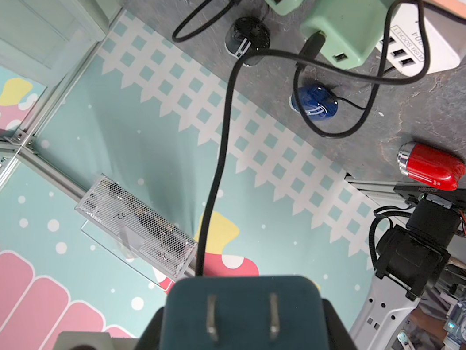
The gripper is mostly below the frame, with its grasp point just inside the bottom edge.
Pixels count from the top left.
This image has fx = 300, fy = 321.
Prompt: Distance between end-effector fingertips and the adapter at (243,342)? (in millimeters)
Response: 24 millimeters away.

